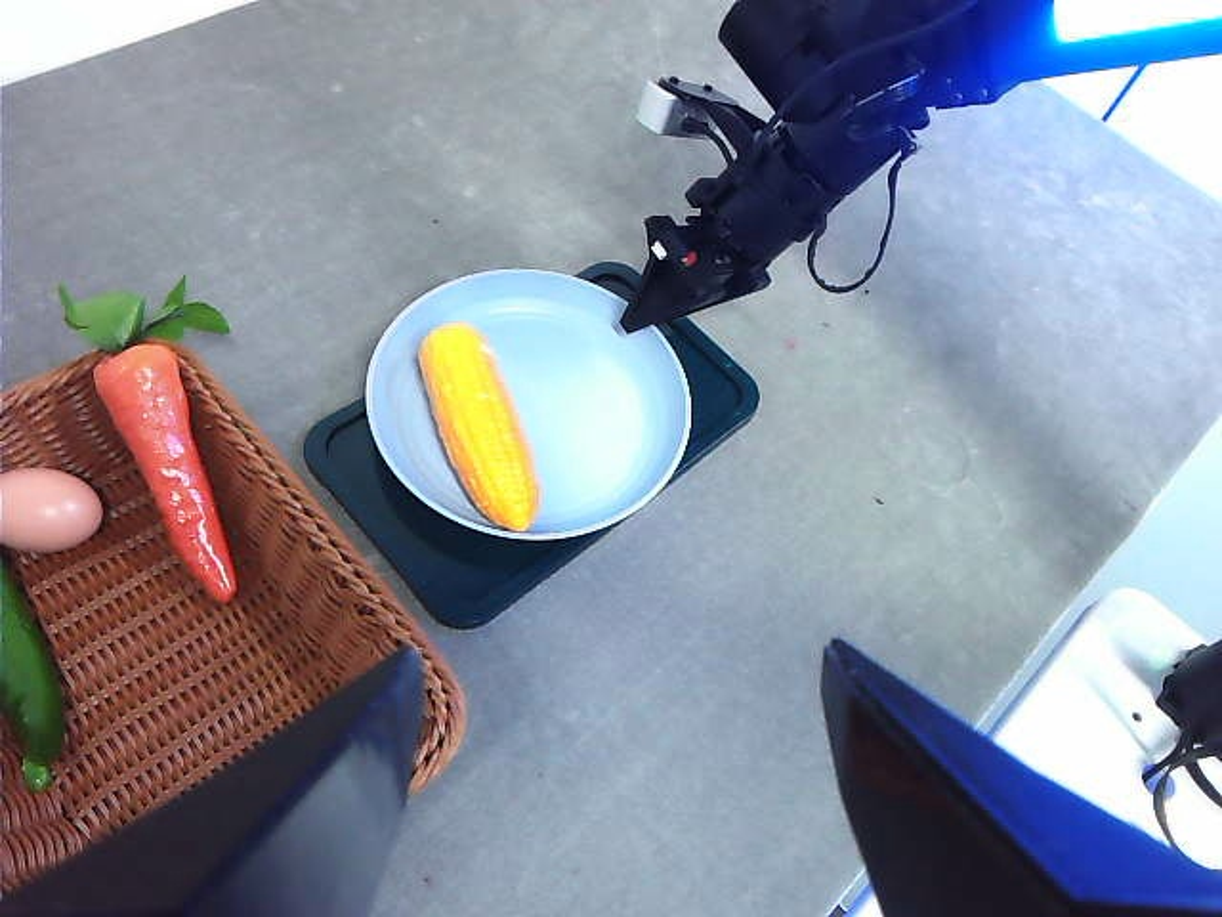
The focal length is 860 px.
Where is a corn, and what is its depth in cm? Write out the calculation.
Location: (480, 426)
Edges: (443, 442), (518, 414)
Span in pixels = √((518 - 443)² + (442 - 414)²) = 80 px
Real span ≈ 4.8 cm
Distance from the camera = focal length · real span / span in pixels = 860 · 4.8 / 80 = 51.6 cm
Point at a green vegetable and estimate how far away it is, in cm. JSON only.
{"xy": [23, 690], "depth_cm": 40.4}
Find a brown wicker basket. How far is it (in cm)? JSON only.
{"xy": [174, 669], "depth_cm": 44.4}
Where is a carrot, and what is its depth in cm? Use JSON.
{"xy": [168, 461], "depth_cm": 45.3}
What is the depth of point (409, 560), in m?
0.503
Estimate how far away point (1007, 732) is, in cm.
51.0
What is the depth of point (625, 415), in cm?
58.1
